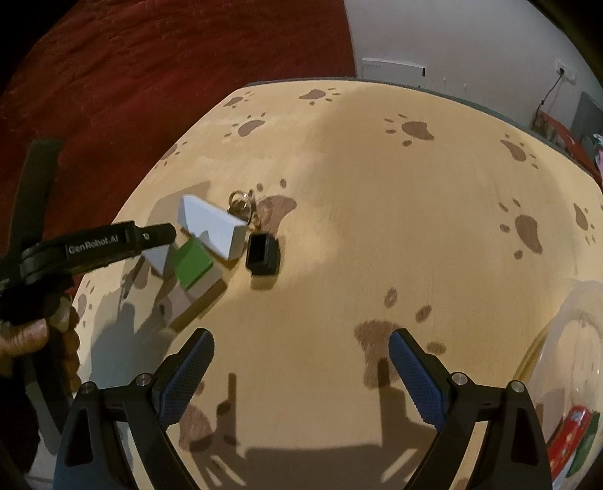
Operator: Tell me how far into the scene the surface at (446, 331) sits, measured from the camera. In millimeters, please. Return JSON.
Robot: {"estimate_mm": 128}
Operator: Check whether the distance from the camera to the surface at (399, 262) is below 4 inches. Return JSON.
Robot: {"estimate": false}
